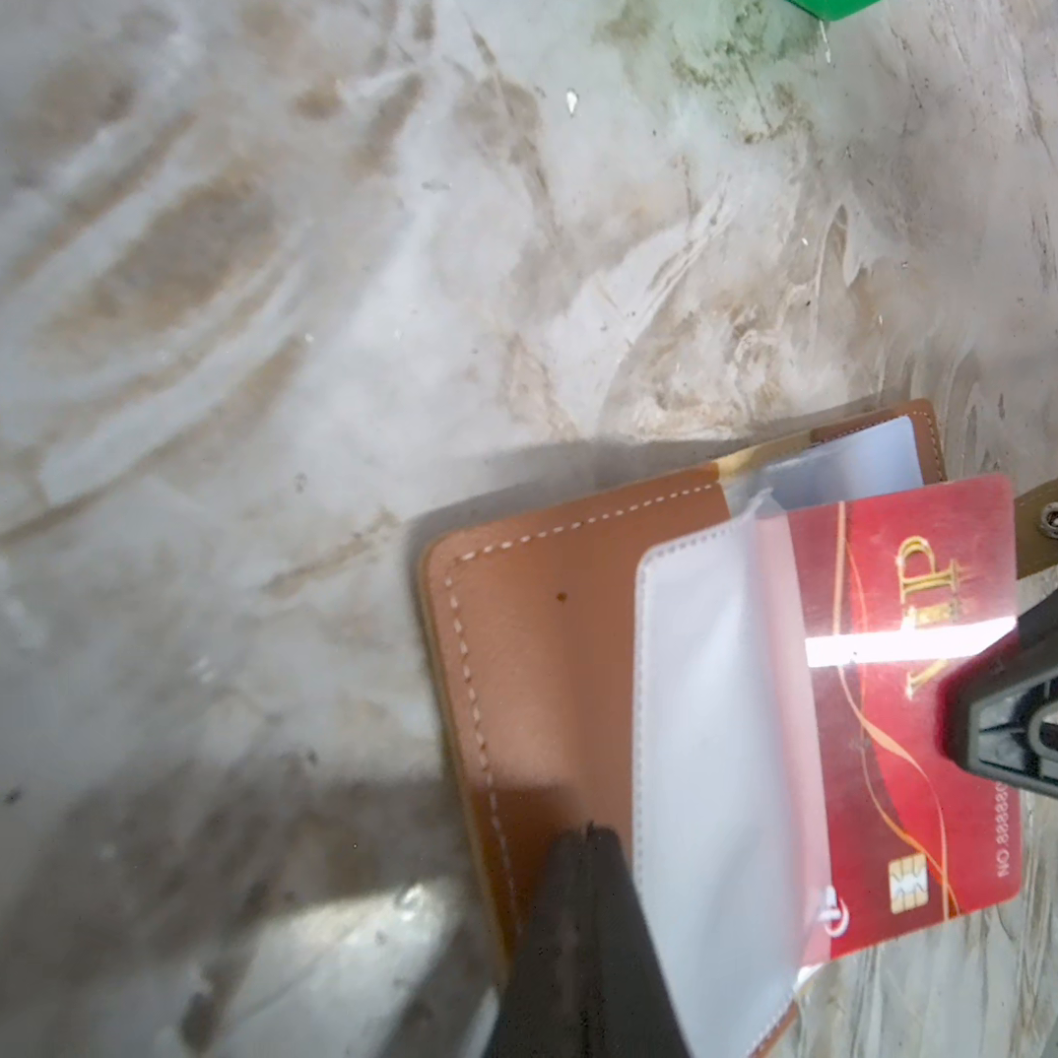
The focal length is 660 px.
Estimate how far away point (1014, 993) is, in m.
0.209
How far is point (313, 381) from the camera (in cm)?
8.3
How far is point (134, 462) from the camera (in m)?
0.070
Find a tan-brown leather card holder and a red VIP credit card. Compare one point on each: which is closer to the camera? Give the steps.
Tan-brown leather card holder: pixel (525, 583), depth ≈ 9.5 cm
Red VIP credit card: pixel (905, 562), depth ≈ 12.6 cm
Compare the depths: 9.5 < 12.6
Closer: tan-brown leather card holder
